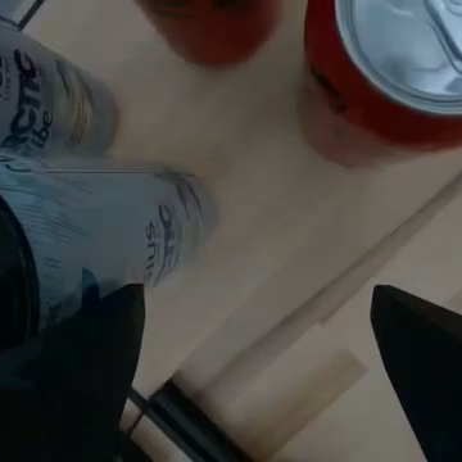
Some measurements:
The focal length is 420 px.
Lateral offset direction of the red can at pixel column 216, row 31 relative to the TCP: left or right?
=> left
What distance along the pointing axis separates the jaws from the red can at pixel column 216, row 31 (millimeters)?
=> 89 mm
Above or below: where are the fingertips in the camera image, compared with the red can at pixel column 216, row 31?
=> below
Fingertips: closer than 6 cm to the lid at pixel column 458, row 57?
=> no
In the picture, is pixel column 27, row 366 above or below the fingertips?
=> below
